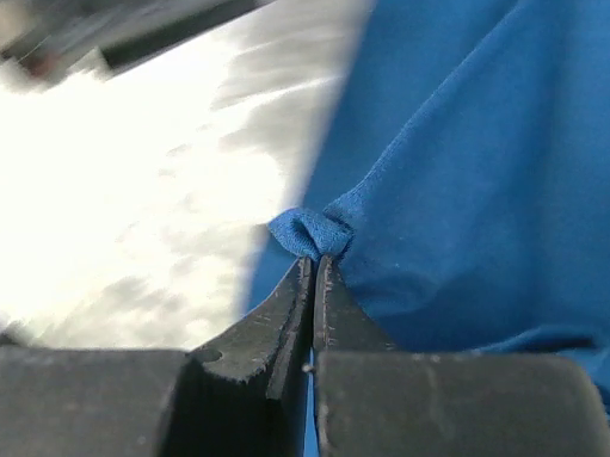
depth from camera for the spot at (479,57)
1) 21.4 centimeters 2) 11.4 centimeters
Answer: 1) 21.4 centimeters
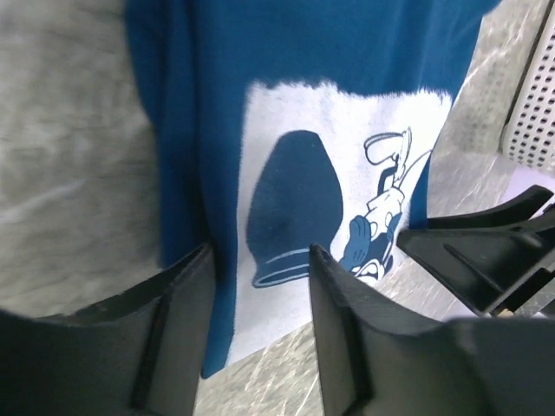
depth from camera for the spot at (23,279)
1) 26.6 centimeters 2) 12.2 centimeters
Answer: 2) 12.2 centimeters
